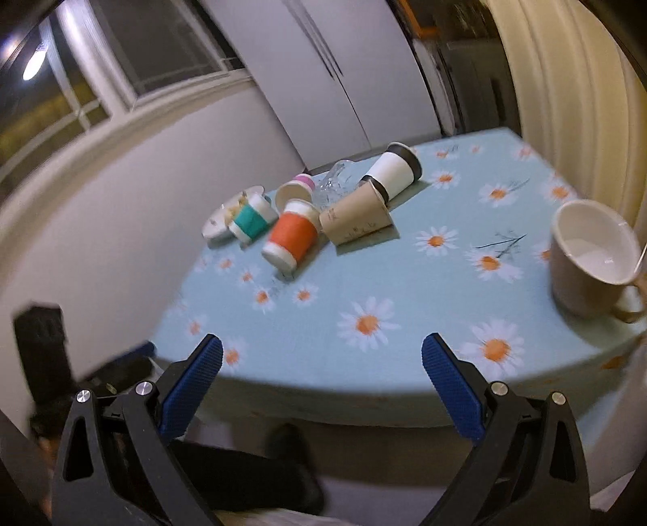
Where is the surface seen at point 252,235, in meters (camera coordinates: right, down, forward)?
(-0.139, -0.068, 0.492)

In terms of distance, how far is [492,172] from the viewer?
0.313m

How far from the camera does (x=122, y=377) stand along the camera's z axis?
12.1 cm

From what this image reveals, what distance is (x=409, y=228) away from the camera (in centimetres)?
31.9

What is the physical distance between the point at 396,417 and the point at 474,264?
214 millimetres

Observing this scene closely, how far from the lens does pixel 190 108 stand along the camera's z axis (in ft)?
2.851

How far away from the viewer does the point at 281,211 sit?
468mm

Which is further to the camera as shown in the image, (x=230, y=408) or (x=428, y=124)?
(x=428, y=124)

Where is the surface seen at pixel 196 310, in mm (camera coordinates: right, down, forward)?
(-235, 78, 426)

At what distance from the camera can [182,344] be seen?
1.230ft

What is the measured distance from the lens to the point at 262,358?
0.280m

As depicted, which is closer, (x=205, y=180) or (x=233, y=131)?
(x=205, y=180)

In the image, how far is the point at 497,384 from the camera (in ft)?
0.209

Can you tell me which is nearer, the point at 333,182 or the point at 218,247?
the point at 333,182

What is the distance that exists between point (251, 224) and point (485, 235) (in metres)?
0.410

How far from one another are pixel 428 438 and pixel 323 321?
442mm

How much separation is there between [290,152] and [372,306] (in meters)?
1.646

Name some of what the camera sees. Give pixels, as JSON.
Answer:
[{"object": "beige mug", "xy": [590, 258]}]
